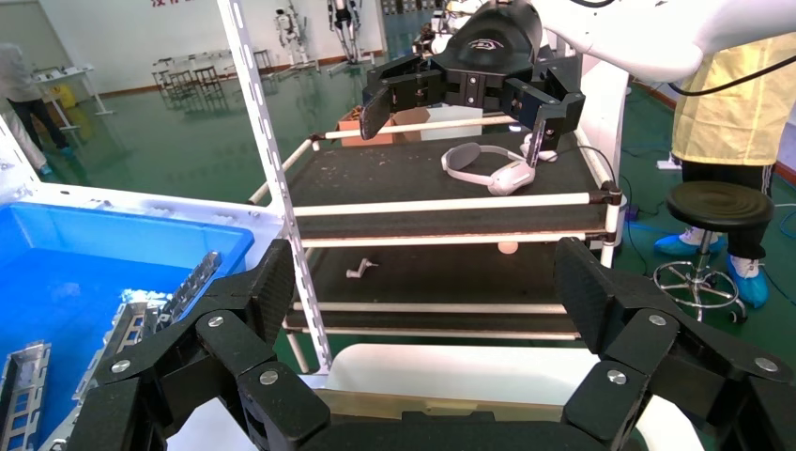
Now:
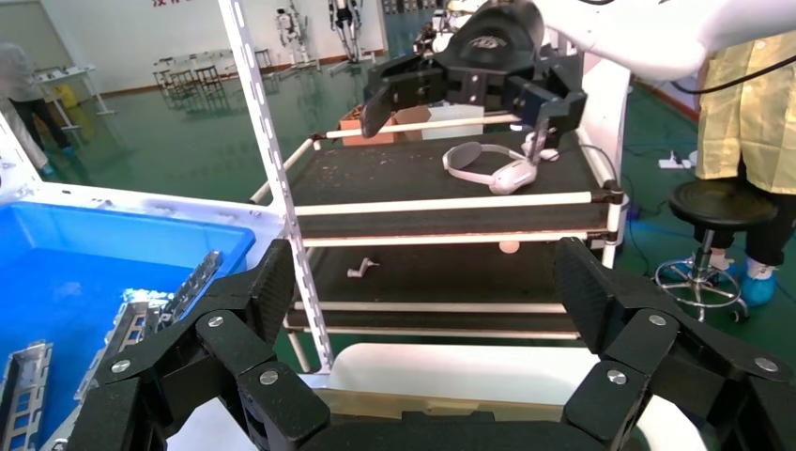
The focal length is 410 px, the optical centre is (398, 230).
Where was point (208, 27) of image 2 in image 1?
[207, 28]
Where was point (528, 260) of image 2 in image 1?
[526, 261]
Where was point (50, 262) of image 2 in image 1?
[48, 263]
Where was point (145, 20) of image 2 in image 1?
[144, 20]
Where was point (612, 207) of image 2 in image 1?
[610, 208]
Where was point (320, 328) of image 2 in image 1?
[319, 328]
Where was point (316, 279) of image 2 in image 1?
[315, 280]
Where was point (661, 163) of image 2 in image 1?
[659, 165]
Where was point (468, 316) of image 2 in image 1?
[467, 316]
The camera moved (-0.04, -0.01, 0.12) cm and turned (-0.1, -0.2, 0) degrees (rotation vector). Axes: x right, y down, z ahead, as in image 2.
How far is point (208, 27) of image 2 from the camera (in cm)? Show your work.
In image 1: (207, 28)
Lens distortion: small
Corrected for the turn = (207, 28) rotated by (0.1, 0.2, 0) degrees = (209, 27)
Shift in x = 209 - 208 = 1 px, too small to triangulate
Estimated depth ≈ 524.1 cm
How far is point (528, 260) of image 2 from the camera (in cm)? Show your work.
In image 1: (526, 261)
Lens distortion: small
Corrected for the turn = (526, 261) rotated by (0.1, 0.2, 0) degrees = (528, 260)
Shift in x = 528 - 528 = 0 px, too small to triangulate
Estimated depth ≈ 150.3 cm
